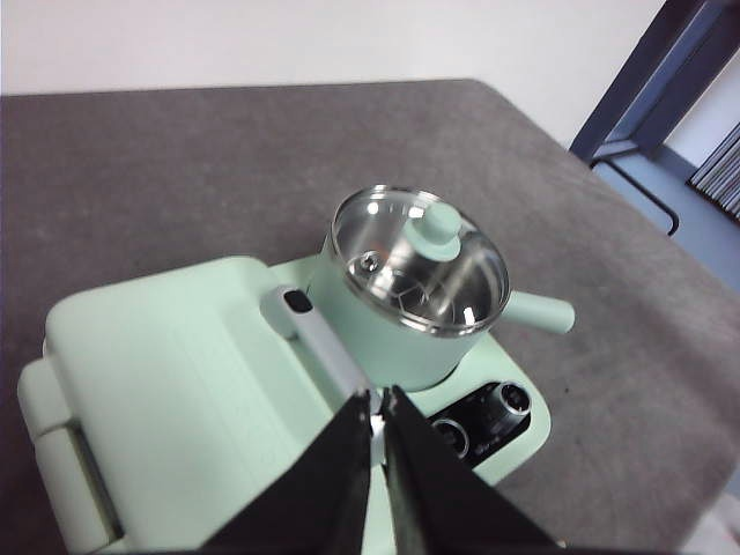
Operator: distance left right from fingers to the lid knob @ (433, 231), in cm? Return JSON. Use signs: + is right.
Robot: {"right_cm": 4.0}
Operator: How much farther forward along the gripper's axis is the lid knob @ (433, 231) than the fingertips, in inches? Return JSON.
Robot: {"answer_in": 11.0}
